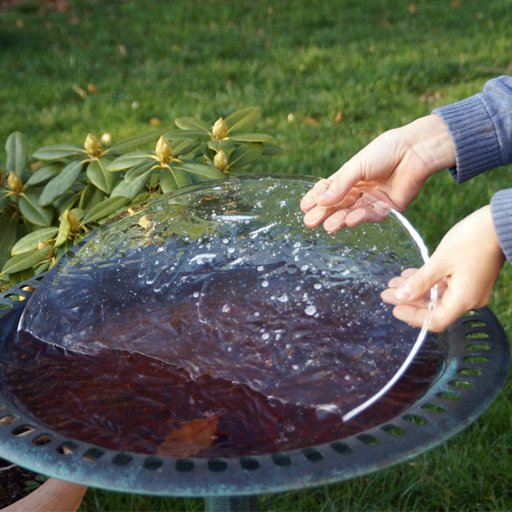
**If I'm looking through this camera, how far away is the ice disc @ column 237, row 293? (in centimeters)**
roughly 79.1 centimeters

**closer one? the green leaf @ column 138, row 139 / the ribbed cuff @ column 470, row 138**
the ribbed cuff

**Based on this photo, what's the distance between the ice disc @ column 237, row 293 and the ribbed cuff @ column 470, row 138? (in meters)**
roughly 0.320 meters

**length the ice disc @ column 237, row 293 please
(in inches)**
roughly 13.9 inches

